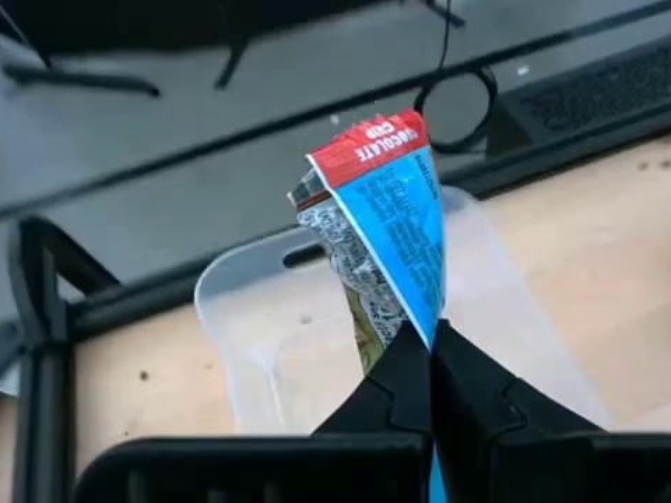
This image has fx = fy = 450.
- How long would a straight line from the blue granola bar at pixel (389, 231) to the wrapper at pixel (410, 315) be? Report lengths in mm. Answer in JSON.
- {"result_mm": 18}
- What's the depth to the spot at pixel (74, 351)? Report lengths in mm. Answer in JSON.
- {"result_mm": 310}
- How far is the spot at pixel (176, 292) from the spot at pixel (257, 108)? Report lengths in mm. Answer in JSON.
- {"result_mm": 1475}
- camera to the blue granola bar at pixel (389, 231) distance pls
Report lengths in mm. Answer in JSON.
- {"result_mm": 96}
- What's the range from the camera to the spot at pixel (176, 292)? Report lengths in mm. Answer in JSON.
- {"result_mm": 309}
